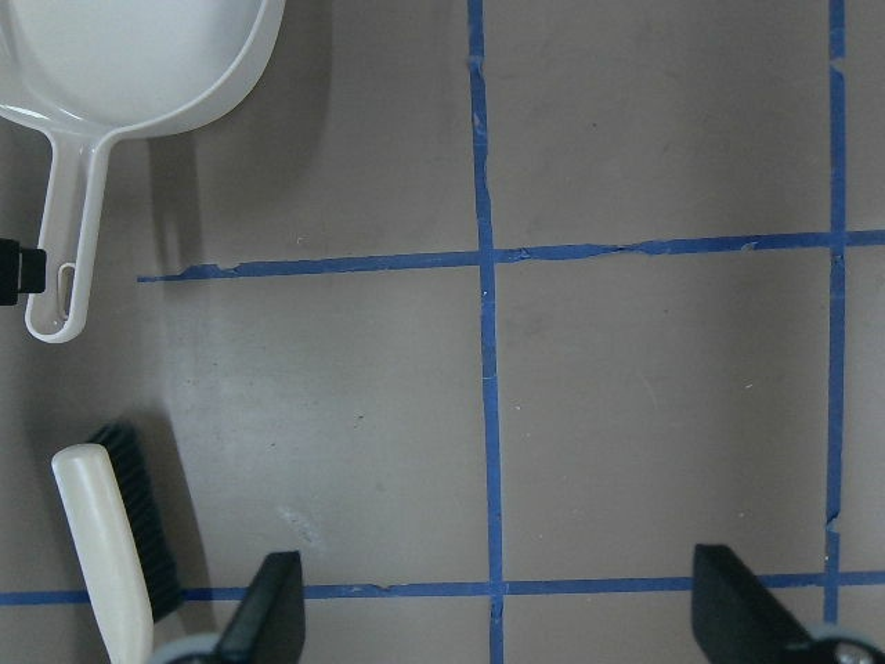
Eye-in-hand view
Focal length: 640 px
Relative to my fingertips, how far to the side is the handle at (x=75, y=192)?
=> left by 9.4 inches
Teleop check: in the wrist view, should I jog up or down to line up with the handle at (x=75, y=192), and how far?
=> up by 4.6 inches
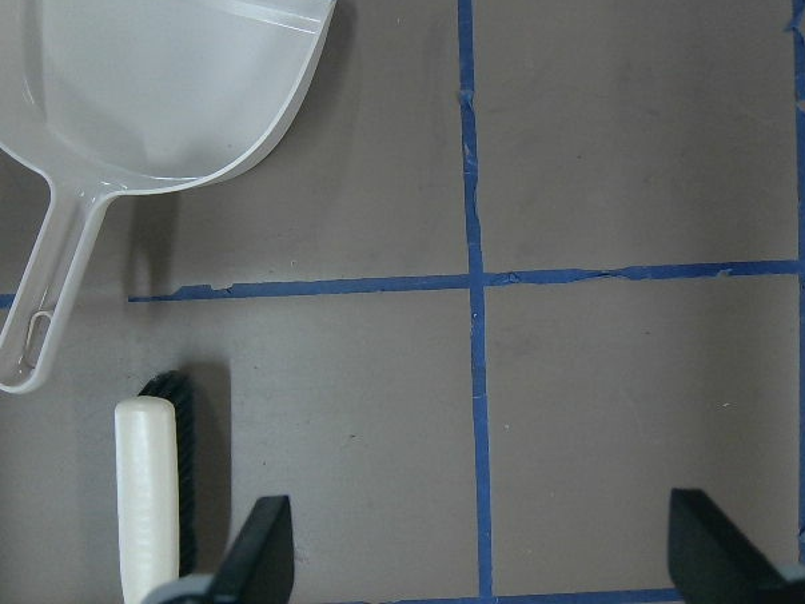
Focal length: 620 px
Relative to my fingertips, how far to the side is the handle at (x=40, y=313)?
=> left by 9.6 inches
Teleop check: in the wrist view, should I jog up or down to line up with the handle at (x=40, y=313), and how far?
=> up by 0.7 inches
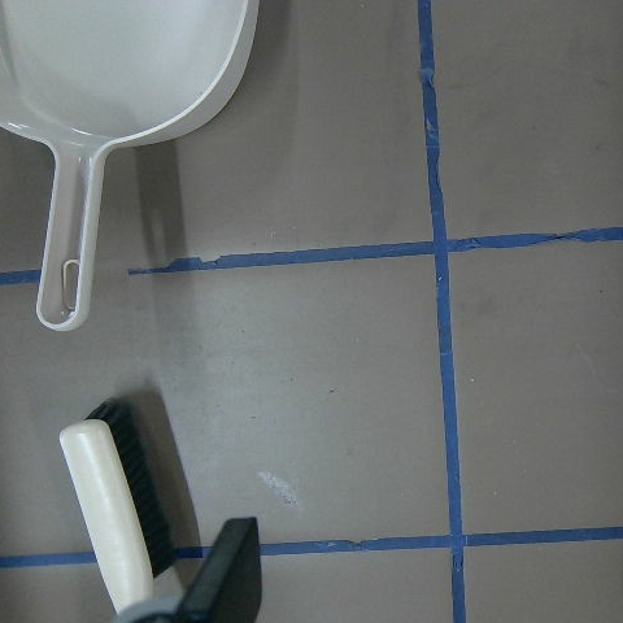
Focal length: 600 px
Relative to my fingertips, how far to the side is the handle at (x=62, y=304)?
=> left by 9.3 inches
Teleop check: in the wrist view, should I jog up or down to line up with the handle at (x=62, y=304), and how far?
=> up by 1.4 inches
